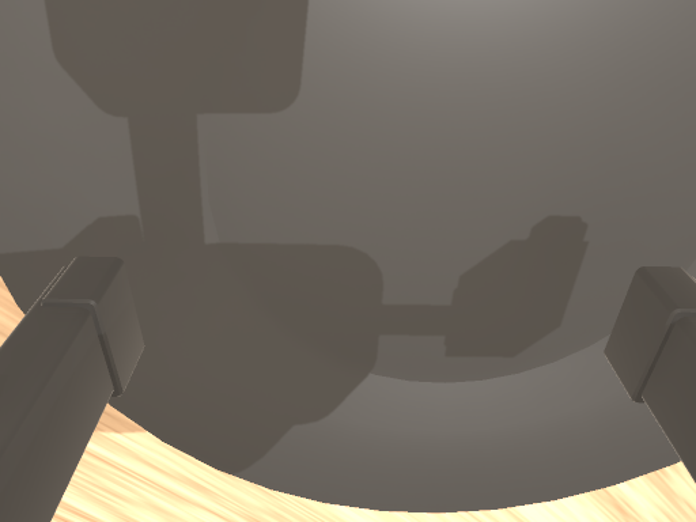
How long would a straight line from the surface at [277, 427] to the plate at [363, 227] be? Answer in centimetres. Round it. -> 8 centimetres
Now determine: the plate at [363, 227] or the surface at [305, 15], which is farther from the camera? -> the plate at [363, 227]
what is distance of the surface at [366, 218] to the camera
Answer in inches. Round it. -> 6 inches
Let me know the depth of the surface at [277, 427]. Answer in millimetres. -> 178 millimetres
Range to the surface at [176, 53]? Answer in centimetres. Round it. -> 12 centimetres
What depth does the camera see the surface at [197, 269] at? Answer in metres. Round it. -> 0.15 metres
